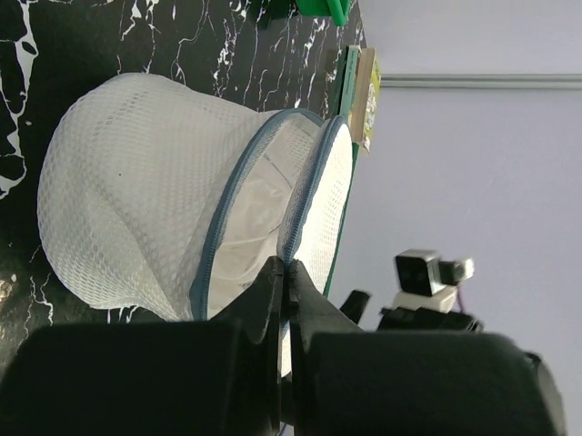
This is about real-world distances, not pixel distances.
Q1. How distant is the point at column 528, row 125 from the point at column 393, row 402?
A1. Approx. 100.4 cm.

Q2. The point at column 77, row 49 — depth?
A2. Approx. 20.5 cm.

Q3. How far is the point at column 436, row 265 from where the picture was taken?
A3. Approx. 33.3 cm.

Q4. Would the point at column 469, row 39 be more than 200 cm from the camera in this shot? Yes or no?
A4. No.

